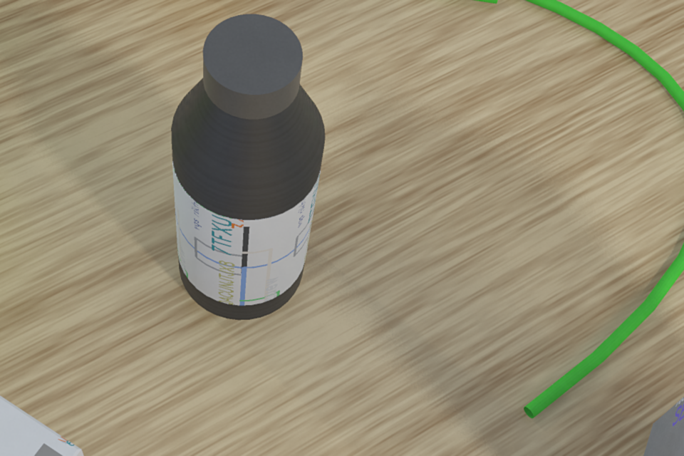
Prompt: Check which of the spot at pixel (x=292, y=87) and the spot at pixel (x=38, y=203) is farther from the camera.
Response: The spot at pixel (x=38, y=203) sits farther back.

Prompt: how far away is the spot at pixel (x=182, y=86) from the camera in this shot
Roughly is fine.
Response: Its depth is about 0.49 meters.

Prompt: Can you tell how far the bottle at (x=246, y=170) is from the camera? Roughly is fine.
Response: I'd say 0.35 meters.

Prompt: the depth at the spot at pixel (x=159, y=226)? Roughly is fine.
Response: Looks like 0.46 meters.

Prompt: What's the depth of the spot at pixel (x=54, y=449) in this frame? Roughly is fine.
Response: It's 0.34 meters away.

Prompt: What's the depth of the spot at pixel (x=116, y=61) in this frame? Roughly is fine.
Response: Looks like 0.49 meters.

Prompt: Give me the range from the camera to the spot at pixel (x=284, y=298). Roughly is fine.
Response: The depth is 0.44 meters.

